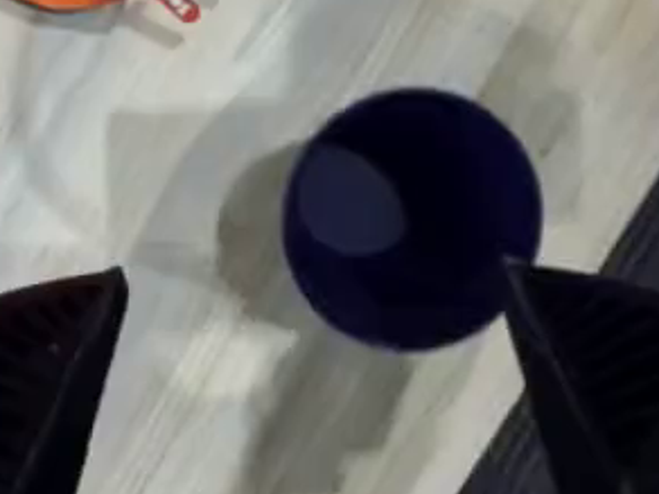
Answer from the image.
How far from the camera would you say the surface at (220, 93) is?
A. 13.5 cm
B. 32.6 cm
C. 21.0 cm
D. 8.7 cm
B. 32.6 cm
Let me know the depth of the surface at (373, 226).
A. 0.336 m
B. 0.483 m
A. 0.336 m
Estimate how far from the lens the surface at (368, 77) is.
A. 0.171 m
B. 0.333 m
B. 0.333 m
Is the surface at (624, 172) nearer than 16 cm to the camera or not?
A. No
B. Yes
A. No
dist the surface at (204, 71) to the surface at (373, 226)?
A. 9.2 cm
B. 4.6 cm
A. 9.2 cm
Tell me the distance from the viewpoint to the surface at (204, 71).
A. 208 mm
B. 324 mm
B. 324 mm
